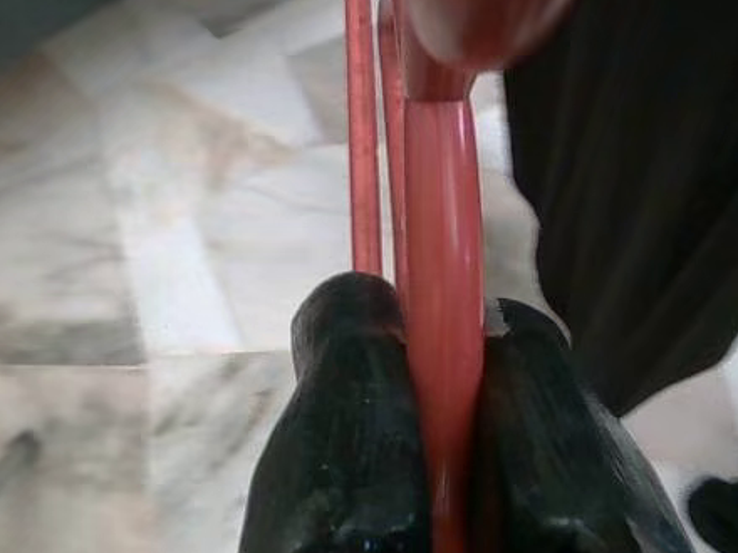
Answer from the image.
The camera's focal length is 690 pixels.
- the point at (717, 543) depth from viewpoint (cm): 68
- the point at (166, 371) camera distance (cm): 83
- Euclidean the point at (436, 103)–the point at (166, 371) (cm): 80
